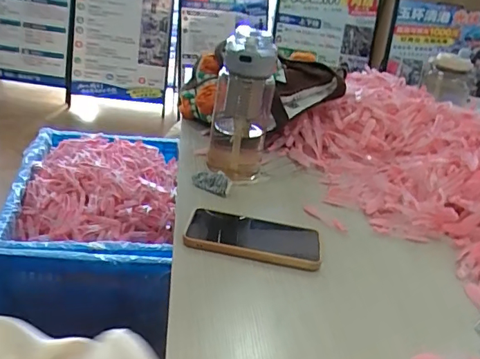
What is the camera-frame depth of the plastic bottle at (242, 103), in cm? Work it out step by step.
Edge pixels: (254, 28), (231, 179)
Physical span across the line of sight ~ 22.0 cm
Apparent span = sqrt((254 - 231)**2 + (179 - 28)**2) = 153 px
Focal length ~ 470 px
Depth = focal length * physical span / apparent span = 470 * 22.0 / 153 = 67.6 cm
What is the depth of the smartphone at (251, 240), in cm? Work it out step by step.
Edge pixels: (187, 226), (320, 251)
Physical span across the line of sight ~ 16.2 cm
Apparent span = sqrt((320 - 187)**2 + (251 - 226)**2) = 135 px
Depth = focal length * physical span / apparent span = 470 * 16.2 / 135 = 56.4 cm
